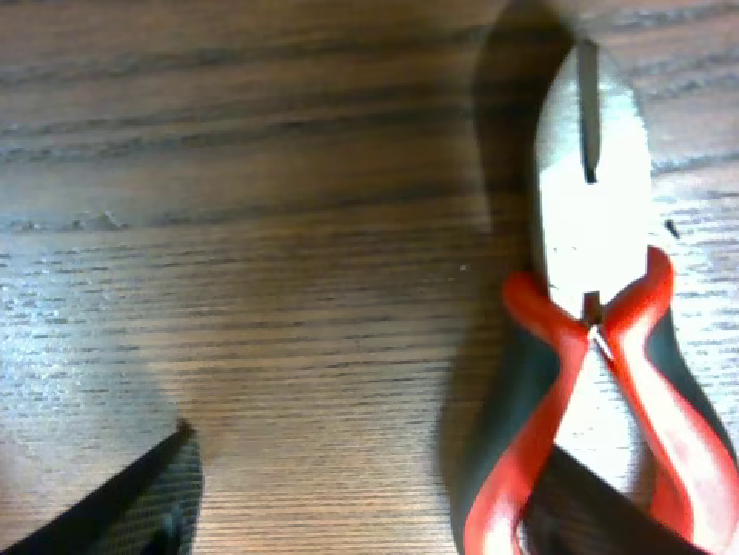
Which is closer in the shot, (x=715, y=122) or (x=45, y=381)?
(x=715, y=122)

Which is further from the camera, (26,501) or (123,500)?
(26,501)

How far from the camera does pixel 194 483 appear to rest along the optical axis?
0.09 meters

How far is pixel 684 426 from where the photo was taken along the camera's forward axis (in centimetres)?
7.8

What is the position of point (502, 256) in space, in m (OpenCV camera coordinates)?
(0.020, -0.003, 0.074)

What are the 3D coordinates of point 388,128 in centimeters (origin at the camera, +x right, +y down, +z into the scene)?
(0.2, -1.9, 6.4)

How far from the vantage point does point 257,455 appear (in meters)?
0.10

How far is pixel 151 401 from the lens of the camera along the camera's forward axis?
0.09 metres

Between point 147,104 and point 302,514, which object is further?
point 302,514

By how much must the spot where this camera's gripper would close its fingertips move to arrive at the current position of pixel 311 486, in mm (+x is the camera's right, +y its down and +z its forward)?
(-9, 9, 8)

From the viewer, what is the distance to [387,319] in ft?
0.26

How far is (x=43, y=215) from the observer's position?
0.230 ft

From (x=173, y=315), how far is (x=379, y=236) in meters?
0.04

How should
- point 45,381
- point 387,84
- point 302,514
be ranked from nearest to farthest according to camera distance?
1. point 387,84
2. point 45,381
3. point 302,514

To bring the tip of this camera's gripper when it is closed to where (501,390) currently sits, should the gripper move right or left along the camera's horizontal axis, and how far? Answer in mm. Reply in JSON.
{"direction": "right", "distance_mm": 24}

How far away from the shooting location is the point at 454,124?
0.210 feet

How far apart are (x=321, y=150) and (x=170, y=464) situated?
5.5 cm

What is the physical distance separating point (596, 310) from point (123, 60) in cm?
7.0

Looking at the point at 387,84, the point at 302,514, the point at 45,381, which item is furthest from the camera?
the point at 302,514

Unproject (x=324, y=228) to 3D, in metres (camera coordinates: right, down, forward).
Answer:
(-0.007, -0.007, 0.072)

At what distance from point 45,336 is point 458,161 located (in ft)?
0.24

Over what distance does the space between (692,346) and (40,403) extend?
11.5 cm

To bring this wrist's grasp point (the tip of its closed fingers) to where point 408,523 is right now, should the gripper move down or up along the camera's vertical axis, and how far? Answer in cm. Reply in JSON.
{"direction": "down", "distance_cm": 2.0}

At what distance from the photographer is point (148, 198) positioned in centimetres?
6.9

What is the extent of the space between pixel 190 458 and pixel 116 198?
0.159ft

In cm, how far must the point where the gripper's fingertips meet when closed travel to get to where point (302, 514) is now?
2.5

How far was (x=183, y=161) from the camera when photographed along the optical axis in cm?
6.6
